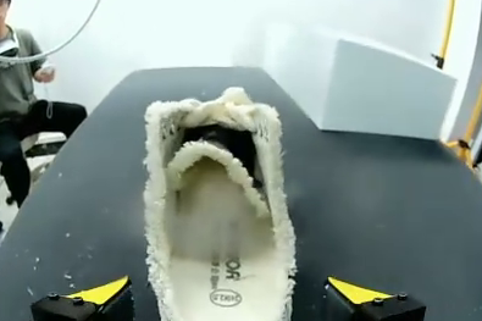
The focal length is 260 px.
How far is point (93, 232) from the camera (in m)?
0.20
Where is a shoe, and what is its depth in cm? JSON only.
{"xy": [220, 233], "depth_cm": 17.1}
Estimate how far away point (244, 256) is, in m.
0.16
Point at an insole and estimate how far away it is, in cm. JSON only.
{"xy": [227, 281], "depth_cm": 14.5}
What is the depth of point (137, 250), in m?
0.19
